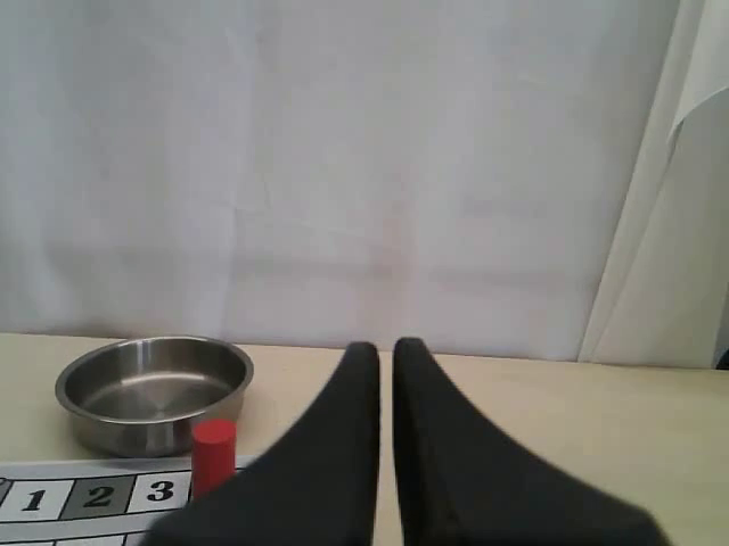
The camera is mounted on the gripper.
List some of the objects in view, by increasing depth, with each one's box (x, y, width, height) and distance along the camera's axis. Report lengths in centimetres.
1. red cylinder: [191, 419, 45, 79]; 43.4 cm
2. numbered board: [0, 458, 191, 88]; 43.8 cm
3. silver metal bowl: [56, 337, 198, 120]; 58.4 cm
4. white curtain: [0, 0, 678, 358]; 66.1 cm
5. white curtain: [580, 0, 149, 367]; 70.8 cm

